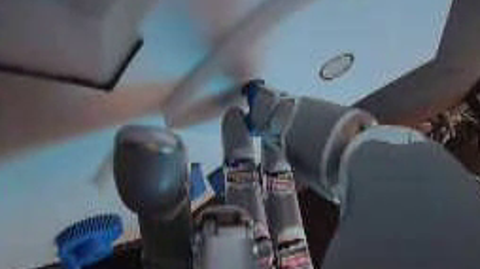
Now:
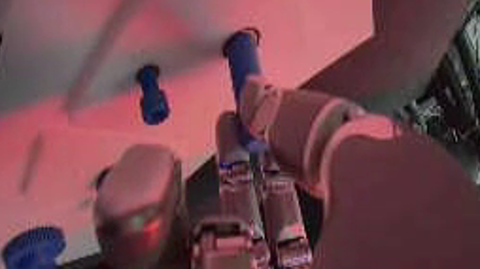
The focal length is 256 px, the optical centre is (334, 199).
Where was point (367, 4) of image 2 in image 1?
[438, 34]
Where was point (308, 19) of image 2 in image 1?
[390, 46]
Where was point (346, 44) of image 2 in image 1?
[411, 65]
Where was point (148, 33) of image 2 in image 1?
[263, 52]
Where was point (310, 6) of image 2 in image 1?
[396, 36]
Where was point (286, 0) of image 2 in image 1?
[379, 31]
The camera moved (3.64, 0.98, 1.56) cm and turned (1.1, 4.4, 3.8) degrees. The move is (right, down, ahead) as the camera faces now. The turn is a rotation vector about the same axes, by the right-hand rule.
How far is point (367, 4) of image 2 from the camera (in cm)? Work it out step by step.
In image 1: (438, 34)
Lens distortion: too large to triangulate
Estimated depth ≈ 16.8 cm
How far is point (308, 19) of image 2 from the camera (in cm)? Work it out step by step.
In image 1: (390, 46)
Lens distortion: too large to triangulate
Estimated depth ≈ 14.8 cm
